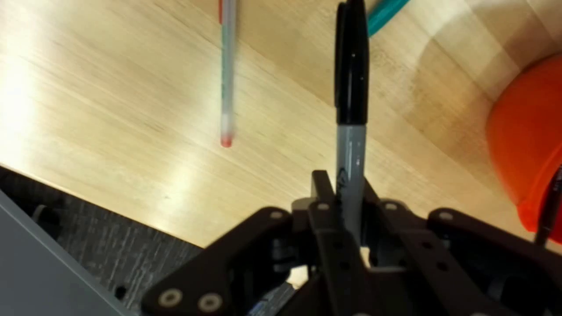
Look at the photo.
What depth does the camera see the marker at column 352, row 74 at? Report lengths in cm. Return JSON.
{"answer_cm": 13.1}
From the camera, how far is the red pen at column 227, row 83? Report lengths in cm. Return JSON.
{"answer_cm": 22.0}
How far back from the lens is the bowl at column 522, row 127? Report lengths in cm. Return JSON.
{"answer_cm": 21.0}
Is pixel column 235, row 159 less than 34 centimeters from the camera? Return JSON.
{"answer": true}
How far is pixel column 80, row 206 from me, looking through this camera? Report lengths in cm. Return JSON.
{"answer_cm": 151.9}
please estimate depth for pixel column 263, row 166
Report lengths in cm. Return JSON.
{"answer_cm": 26.7}
